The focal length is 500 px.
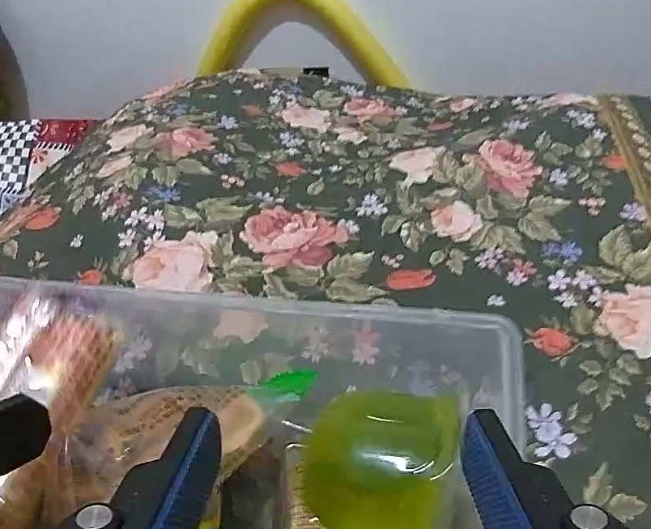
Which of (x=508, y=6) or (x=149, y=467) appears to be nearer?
(x=149, y=467)

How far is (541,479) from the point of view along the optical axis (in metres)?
0.081

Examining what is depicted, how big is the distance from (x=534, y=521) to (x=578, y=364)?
165mm

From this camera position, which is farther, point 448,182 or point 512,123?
point 512,123

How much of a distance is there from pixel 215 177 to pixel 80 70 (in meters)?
1.265

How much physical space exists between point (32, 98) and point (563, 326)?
168.1cm

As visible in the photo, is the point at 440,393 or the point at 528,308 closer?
the point at 440,393

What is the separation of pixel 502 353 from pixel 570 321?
125 millimetres

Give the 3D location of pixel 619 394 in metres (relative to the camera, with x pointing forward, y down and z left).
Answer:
(0.194, 0.057, -0.133)

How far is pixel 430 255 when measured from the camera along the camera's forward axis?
30.4 centimetres

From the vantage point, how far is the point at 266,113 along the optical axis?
19.19 inches

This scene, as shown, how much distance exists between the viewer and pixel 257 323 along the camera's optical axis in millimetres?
154

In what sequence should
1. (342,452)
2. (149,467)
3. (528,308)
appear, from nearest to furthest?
1. (149,467)
2. (342,452)
3. (528,308)

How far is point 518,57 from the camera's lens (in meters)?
1.134

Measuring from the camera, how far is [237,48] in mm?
1226

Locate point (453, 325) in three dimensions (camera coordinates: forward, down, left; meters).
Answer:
(0.140, 0.017, -0.037)

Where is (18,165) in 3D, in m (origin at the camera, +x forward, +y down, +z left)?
(0.714, -0.173, 0.513)

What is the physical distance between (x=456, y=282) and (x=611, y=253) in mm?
102

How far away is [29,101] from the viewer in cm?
138.9

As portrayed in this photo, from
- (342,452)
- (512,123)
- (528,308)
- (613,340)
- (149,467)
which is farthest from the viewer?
(512,123)

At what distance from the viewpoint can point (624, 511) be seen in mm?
152

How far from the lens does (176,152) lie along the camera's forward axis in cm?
37.8

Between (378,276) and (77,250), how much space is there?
0.193 m
